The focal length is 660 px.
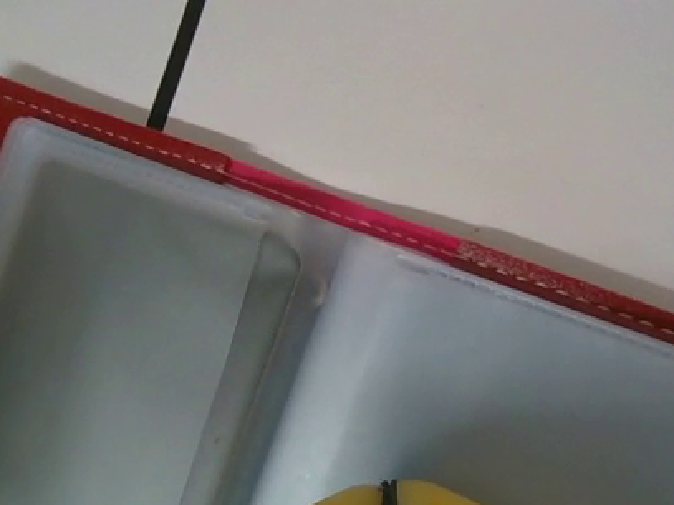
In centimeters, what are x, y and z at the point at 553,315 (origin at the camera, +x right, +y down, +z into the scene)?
(3.0, 0.9, 8.8)

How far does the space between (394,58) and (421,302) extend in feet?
0.141

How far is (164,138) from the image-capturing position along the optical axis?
4.63 inches

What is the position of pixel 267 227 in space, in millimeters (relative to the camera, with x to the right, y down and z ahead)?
(-11, -4, 104)

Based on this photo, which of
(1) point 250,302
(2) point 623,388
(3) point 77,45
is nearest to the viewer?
(2) point 623,388

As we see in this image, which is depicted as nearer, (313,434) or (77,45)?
(313,434)

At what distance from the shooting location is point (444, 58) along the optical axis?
0.108 meters

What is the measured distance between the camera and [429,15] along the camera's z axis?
109 millimetres

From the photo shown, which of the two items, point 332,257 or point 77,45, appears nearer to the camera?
point 332,257

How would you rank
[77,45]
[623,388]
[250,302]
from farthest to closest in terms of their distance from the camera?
[77,45], [250,302], [623,388]

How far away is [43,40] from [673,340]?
12.8 cm

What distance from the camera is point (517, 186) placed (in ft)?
0.333

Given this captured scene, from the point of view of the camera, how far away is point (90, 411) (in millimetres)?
112

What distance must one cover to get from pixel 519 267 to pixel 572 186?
15mm

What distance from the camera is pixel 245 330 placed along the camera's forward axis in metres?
0.103

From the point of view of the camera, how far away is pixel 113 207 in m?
0.115

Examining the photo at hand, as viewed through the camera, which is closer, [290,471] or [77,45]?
[290,471]

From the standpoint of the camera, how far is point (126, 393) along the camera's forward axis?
0.110 m

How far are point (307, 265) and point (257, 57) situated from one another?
4.2 centimetres

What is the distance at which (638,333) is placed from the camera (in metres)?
0.087

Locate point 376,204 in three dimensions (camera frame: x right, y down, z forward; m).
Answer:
(0.007, -0.008, 0.109)

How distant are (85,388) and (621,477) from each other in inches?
3.39
